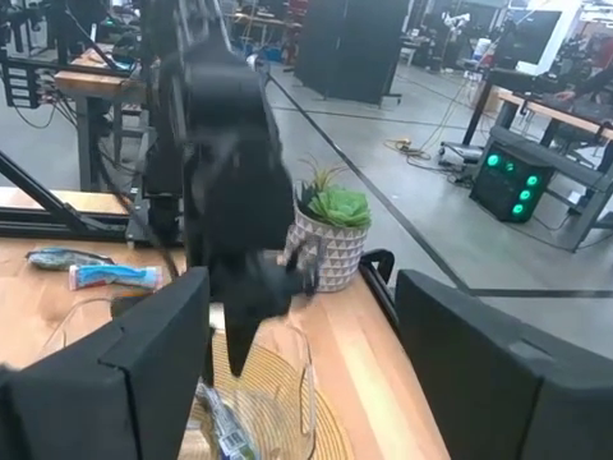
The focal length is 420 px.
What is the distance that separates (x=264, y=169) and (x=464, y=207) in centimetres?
356.1

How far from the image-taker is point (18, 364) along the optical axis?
1.484 feet

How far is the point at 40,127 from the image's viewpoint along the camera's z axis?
3.085m

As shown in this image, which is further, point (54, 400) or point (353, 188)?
point (353, 188)

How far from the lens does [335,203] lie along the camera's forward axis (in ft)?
2.152

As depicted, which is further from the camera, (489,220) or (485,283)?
(489,220)

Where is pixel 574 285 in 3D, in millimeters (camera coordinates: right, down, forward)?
(1670, 349, 2755)

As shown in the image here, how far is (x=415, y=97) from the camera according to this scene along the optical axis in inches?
238.32

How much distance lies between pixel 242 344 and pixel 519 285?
8.540 feet

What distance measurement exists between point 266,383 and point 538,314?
90.20 inches

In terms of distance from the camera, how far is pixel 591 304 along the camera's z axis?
2.594 m

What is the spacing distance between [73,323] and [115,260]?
155mm

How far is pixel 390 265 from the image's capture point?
0.809 metres

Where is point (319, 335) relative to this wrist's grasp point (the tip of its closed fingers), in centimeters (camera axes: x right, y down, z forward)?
(1.9, 13.7, 50.3)

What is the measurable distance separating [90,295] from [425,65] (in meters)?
6.293

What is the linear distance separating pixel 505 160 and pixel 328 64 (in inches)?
117.74

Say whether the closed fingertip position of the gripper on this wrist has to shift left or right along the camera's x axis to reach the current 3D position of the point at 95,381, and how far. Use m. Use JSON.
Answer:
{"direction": "left", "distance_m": 0.028}

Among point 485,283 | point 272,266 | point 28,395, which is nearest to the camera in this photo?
point 28,395

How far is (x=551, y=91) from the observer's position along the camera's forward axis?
12.315ft

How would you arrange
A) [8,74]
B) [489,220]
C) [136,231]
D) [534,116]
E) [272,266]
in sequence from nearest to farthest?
1. [272,266]
2. [136,231]
3. [8,74]
4. [489,220]
5. [534,116]

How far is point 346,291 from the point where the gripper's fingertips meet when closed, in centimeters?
62.0

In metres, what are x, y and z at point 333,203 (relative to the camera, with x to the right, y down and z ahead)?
(0.041, -0.041, 0.655)

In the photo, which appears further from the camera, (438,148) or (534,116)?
(438,148)

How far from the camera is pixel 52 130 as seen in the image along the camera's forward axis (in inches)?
122.69

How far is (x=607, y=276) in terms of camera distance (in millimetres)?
2955

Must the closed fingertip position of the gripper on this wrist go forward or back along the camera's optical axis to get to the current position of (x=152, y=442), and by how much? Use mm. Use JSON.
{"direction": "back", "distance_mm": 41}

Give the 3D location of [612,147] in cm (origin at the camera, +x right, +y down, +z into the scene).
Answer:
(220.3, -59.8, 319.6)
